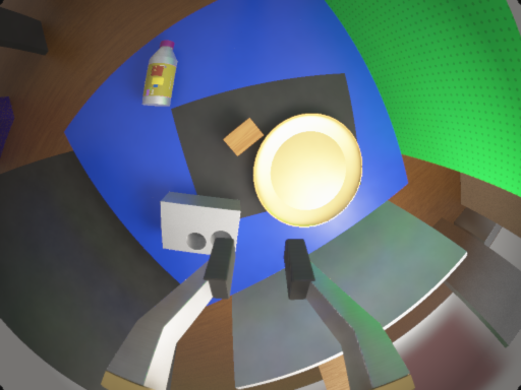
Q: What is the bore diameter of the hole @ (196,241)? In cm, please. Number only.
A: 4.5
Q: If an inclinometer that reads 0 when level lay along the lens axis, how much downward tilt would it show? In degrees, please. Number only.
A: 70
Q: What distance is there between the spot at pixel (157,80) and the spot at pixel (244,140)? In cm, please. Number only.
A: 20.8
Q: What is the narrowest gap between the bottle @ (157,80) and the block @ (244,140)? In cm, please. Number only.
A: 13.2
